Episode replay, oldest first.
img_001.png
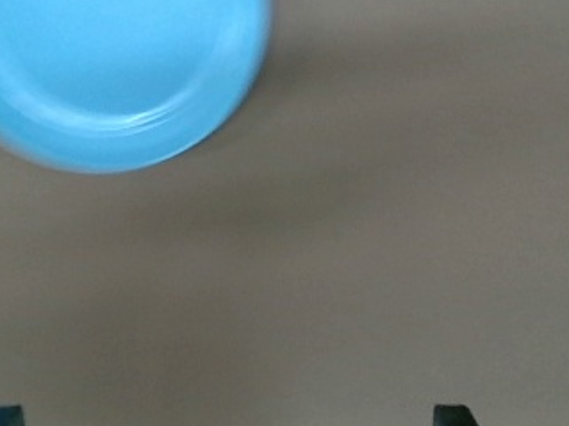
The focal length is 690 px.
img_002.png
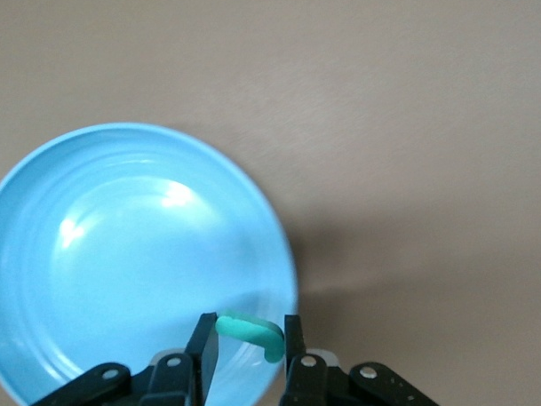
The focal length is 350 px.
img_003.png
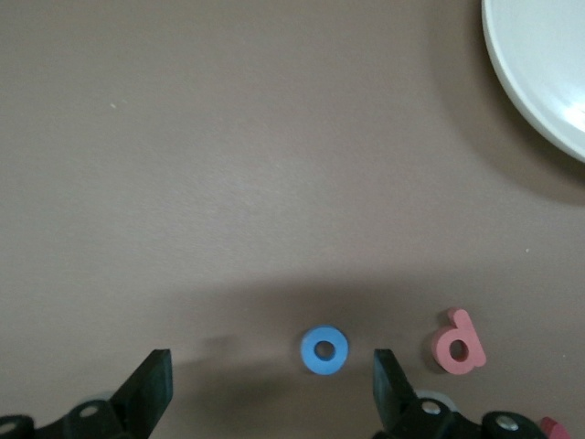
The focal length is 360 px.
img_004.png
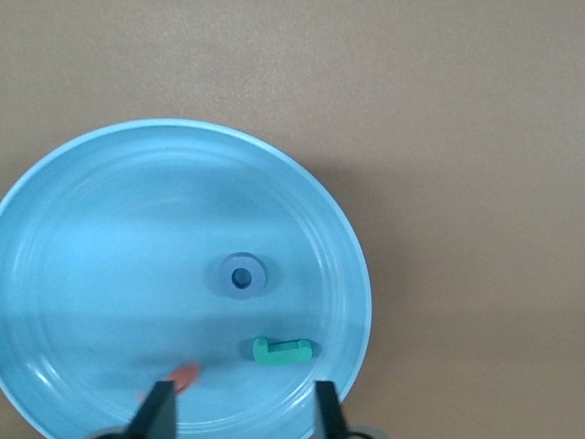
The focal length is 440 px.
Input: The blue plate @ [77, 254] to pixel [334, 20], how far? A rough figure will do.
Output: 176 mm
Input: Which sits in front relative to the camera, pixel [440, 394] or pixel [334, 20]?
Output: pixel [334, 20]
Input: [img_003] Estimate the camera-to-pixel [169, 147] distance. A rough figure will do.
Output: 200 mm
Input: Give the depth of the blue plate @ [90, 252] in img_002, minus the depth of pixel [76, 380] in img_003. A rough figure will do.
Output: 31 mm
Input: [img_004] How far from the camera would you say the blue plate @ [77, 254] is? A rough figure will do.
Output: 220 mm
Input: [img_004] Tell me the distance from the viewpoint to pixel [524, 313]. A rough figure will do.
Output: 265 mm
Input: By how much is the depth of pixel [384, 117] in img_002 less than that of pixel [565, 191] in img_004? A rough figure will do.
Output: 42 mm
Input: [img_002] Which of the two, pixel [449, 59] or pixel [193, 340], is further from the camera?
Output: pixel [449, 59]
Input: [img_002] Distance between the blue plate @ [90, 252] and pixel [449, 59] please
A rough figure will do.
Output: 253 mm
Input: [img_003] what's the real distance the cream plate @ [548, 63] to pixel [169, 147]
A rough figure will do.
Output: 226 mm
